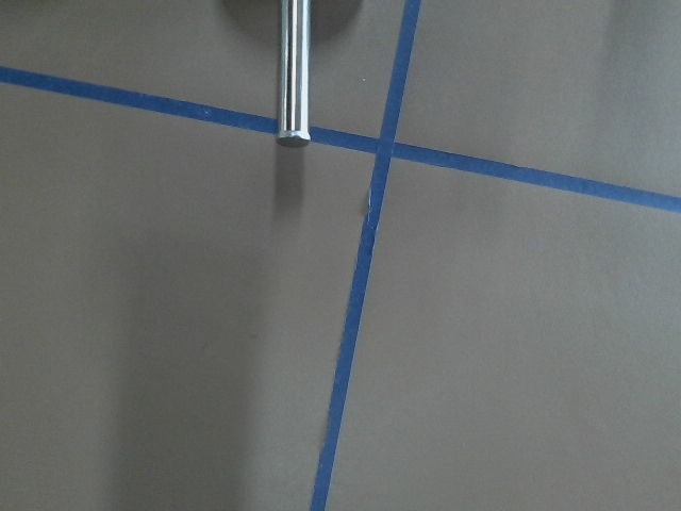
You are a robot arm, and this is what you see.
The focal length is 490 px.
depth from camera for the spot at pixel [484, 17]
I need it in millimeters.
Roughly 325 millimeters
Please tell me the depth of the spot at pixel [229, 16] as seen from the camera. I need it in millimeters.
Roughly 318 millimeters
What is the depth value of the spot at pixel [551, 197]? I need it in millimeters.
Roughly 329 millimeters
